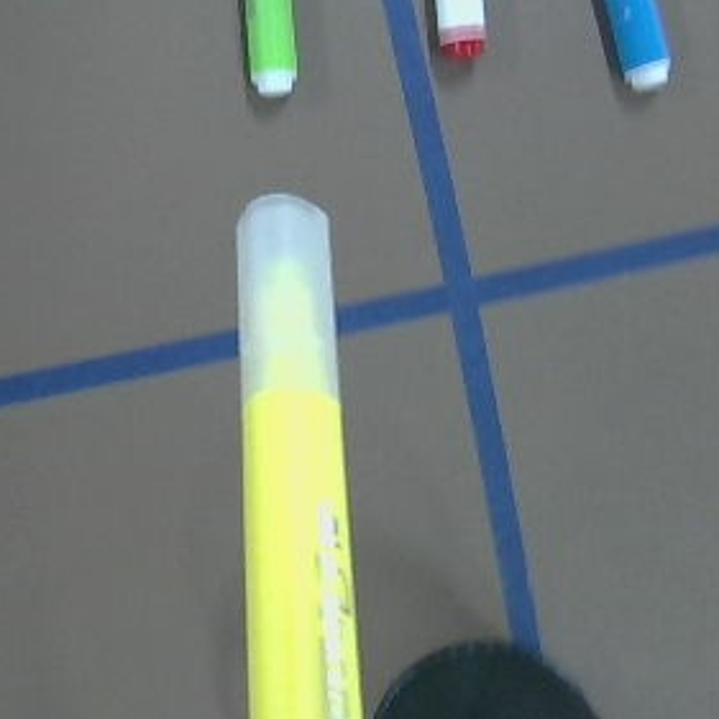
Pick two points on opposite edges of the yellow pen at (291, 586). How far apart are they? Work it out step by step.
True size ~ 1.5 cm
Edge pixels: (246, 590), (350, 583)
Apparent size = sqrt((350 - 246)**2 + (590 - 583)**2) = 104 px
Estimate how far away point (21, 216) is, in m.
0.41
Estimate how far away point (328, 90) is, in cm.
41.1
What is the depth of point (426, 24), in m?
0.41
